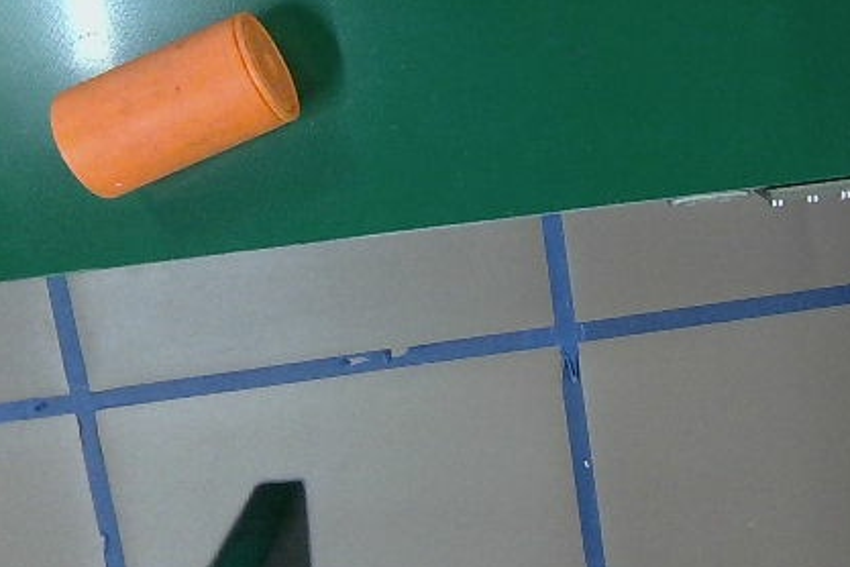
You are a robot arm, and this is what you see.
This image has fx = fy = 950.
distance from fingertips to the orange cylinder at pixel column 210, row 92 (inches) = 9.9
